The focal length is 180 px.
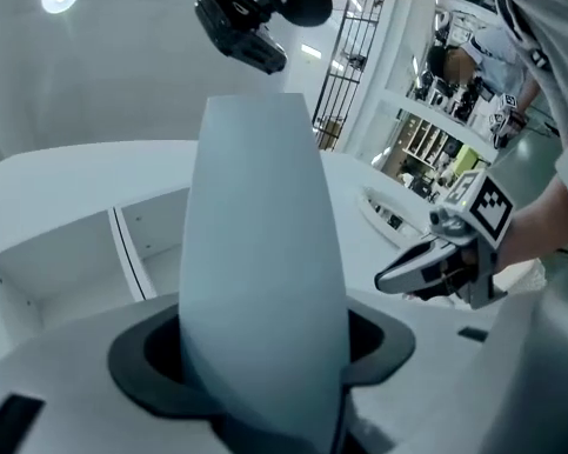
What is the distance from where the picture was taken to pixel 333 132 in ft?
13.492

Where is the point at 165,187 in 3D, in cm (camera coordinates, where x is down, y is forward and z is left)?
(-20.0, 80.9, 63.4)

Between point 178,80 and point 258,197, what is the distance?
4557mm

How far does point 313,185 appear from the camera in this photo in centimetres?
9.2

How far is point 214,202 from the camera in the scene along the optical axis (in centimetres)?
8.6

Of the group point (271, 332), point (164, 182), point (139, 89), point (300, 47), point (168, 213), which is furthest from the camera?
point (300, 47)

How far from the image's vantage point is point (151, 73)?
2.123 m

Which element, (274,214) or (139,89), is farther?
(139,89)

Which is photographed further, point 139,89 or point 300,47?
point 300,47

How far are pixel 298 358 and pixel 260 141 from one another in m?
0.110

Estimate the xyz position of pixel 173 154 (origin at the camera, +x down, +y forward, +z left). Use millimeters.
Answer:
(-513, 1066, 796)

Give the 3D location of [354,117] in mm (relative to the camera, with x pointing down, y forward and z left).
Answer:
(-2206, 3137, -1501)

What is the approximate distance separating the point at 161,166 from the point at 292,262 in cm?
121.3

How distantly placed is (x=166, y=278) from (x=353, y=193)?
1.292 metres

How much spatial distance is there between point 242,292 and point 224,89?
5.063 metres

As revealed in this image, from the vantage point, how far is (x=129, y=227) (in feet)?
1.311

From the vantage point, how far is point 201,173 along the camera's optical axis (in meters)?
0.090

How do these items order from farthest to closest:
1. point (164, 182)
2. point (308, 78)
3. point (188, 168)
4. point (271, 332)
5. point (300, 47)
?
point (308, 78) > point (300, 47) > point (188, 168) > point (164, 182) > point (271, 332)

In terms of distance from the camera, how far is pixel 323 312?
0.242 ft

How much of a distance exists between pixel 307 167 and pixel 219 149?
0.052m

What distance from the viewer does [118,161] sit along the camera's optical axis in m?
0.831

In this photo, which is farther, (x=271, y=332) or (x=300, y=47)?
(x=300, y=47)

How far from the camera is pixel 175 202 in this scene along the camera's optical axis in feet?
1.569
